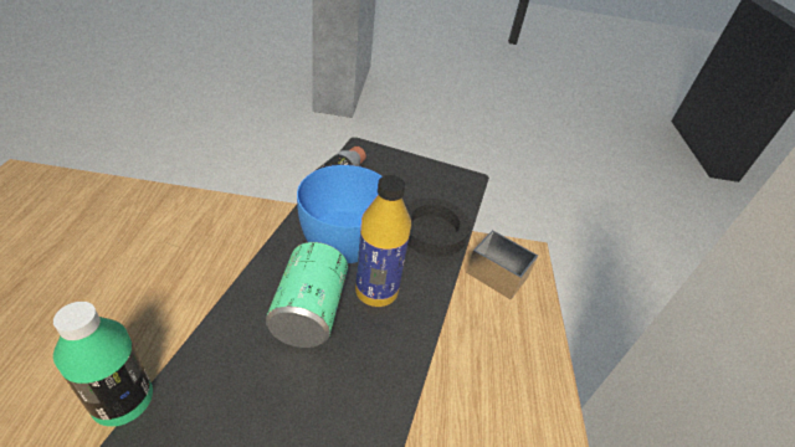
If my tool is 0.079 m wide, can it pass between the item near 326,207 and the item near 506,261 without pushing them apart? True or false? True
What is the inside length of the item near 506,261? 0.069 m
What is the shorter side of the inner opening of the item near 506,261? 0.052 m
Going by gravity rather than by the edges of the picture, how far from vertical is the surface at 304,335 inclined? 0°
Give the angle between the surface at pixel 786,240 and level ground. 90°
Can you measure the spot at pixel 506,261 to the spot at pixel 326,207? 0.284 m
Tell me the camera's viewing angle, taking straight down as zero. 48°
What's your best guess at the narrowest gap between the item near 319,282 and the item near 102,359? 0.126 m
